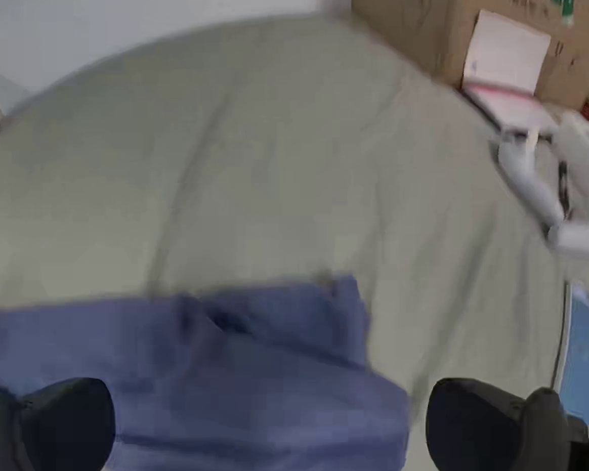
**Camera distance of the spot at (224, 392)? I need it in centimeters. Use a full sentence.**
Measured from the camera, the spot at (224, 392) is 18.3 centimeters away.

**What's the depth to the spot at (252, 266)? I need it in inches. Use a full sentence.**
The spot at (252, 266) appears at a camera distance of 10.0 inches.

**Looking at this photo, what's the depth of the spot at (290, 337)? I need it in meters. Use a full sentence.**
The camera sees the spot at (290, 337) at a depth of 0.215 meters.

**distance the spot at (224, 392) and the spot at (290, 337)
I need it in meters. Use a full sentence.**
Measured point to point, the spot at (224, 392) and the spot at (290, 337) are 0.066 meters apart.

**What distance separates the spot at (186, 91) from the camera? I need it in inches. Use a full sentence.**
In camera coordinates, the spot at (186, 91) has a depth of 18.1 inches.

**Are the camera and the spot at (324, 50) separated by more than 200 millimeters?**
Yes

